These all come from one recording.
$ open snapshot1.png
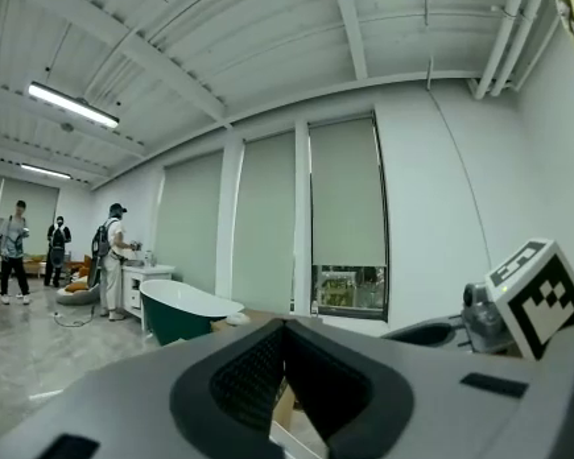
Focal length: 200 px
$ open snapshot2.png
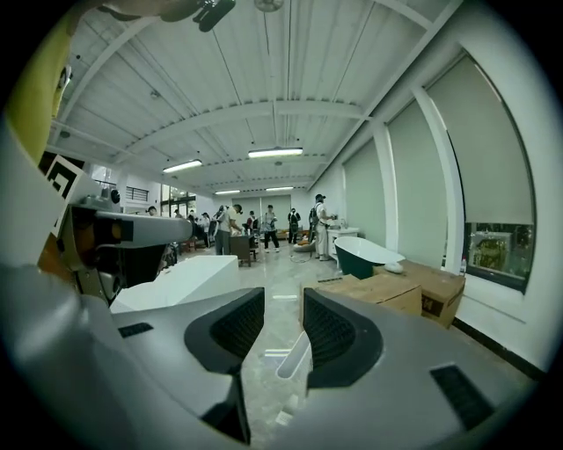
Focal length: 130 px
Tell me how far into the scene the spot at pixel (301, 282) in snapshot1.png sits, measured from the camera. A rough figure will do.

1.9 metres.

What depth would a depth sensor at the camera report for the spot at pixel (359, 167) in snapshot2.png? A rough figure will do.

2.5 metres.

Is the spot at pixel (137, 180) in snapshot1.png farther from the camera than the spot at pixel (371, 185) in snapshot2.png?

Yes.

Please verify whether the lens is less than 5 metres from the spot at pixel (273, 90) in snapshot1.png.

Yes.

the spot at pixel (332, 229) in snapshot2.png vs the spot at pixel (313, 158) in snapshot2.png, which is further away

The spot at pixel (313, 158) in snapshot2.png.

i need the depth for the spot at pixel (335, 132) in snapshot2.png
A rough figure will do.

2.4 metres.

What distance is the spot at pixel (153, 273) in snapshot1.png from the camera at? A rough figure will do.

2.3 metres.

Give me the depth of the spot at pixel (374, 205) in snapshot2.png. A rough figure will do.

2.2 metres.

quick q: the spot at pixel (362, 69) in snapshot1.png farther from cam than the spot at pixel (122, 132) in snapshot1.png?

No.

